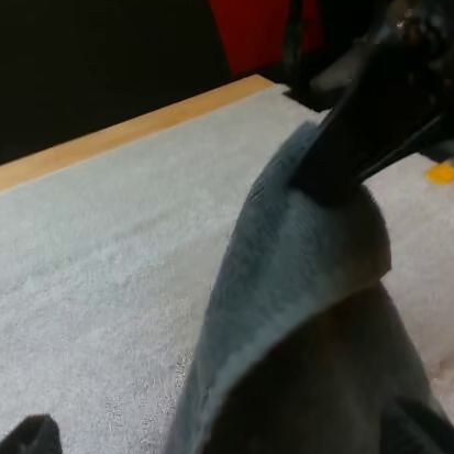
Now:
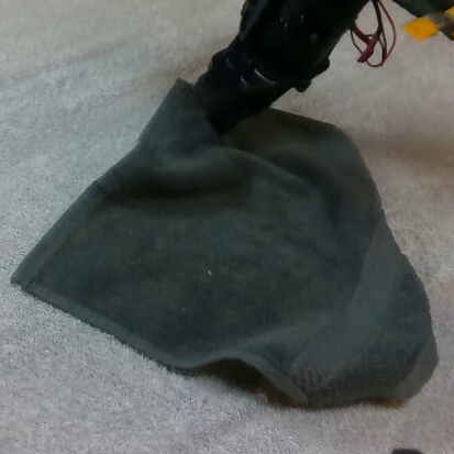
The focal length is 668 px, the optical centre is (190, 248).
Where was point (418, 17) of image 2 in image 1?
[439, 163]
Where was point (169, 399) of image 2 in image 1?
out of view
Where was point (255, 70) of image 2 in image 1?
moved
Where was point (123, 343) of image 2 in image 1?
out of view
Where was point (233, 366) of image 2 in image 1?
out of view
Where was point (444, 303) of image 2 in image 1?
out of view
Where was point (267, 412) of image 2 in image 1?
out of view
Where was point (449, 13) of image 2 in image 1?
out of view
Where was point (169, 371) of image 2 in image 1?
out of view
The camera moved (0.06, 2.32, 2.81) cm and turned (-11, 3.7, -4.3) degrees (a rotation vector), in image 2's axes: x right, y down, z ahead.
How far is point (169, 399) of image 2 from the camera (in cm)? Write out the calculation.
Match in image 1: out of view, so can't triangulate
Depth by eye: about 38.2 cm
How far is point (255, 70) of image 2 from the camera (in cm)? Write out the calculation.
Match in image 1: it moved, so can't triangulate
Depth by eye: about 45.2 cm
